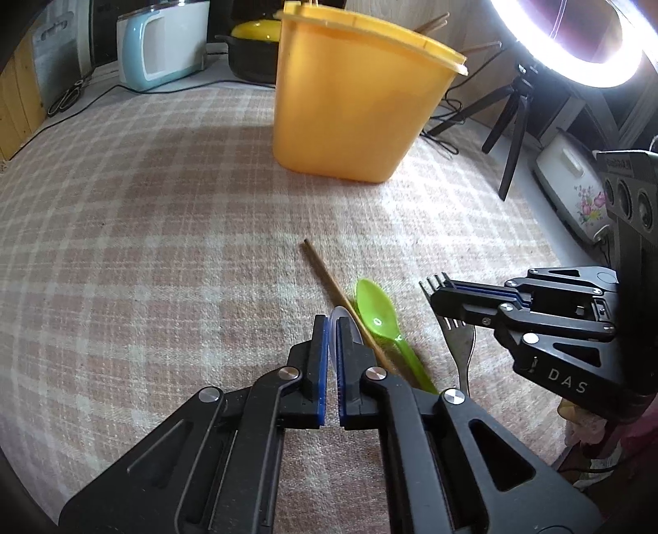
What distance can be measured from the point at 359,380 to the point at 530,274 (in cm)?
13.7

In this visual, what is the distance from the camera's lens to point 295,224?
18.2cm

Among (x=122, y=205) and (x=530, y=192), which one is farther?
(x=530, y=192)

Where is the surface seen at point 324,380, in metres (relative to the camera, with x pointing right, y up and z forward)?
(-0.002, -0.040, 0.077)

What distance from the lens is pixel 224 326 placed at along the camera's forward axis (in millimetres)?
133

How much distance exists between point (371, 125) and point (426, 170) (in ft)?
0.435

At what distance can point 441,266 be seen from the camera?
0.649 ft

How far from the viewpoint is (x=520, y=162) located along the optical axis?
44.8cm

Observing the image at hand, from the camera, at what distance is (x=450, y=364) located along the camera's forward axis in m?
0.154

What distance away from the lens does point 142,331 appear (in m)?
0.116

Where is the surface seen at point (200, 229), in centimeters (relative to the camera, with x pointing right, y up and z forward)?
(-9.1, 2.2, 16.1)

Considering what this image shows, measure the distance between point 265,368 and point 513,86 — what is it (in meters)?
0.421

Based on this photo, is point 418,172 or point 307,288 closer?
point 307,288

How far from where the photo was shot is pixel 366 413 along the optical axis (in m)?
0.064

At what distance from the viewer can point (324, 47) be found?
0.110 meters

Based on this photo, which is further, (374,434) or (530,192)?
(530,192)

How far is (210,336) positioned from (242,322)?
0.021m

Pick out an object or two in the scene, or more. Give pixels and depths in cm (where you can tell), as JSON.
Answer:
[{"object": "green spoon", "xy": [376, 312], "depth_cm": 15.5}, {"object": "yellow lid", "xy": [258, 31]}, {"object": "thin fork", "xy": [432, 282]}, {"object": "metal fork", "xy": [461, 345], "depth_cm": 15.6}, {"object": "wooden chopstick", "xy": [333, 284], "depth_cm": 16.4}, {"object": "flowered cooker", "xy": [572, 193]}]
